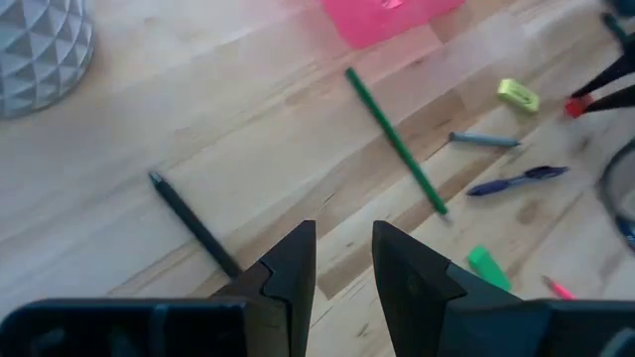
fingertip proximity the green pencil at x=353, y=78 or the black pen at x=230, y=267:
the black pen
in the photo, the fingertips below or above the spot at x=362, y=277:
above
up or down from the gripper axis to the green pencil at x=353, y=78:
up
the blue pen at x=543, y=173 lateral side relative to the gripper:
right
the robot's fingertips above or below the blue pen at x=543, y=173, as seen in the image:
below
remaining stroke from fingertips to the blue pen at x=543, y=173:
0.23 metres
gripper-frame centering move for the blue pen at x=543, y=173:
right: 0.23 metres / down: 0.05 metres
